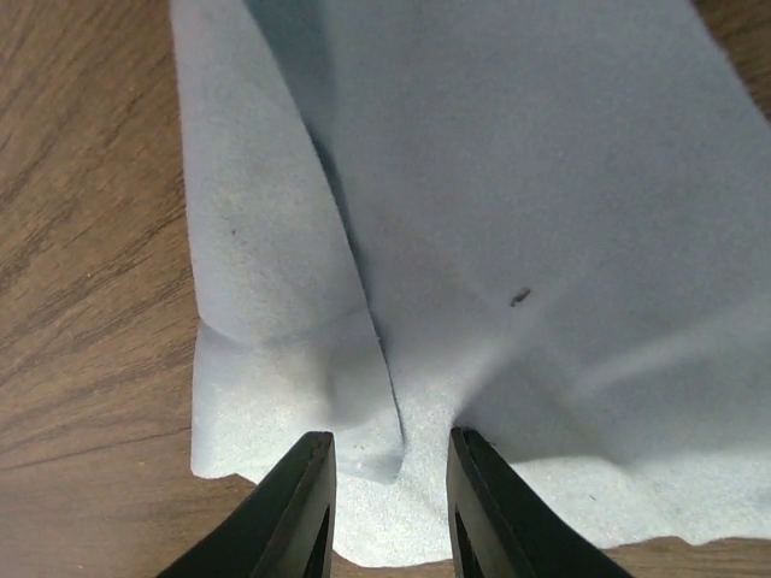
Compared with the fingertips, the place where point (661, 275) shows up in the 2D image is higher.
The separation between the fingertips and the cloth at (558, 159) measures 6.6 centimetres.
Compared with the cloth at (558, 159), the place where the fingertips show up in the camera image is lower.
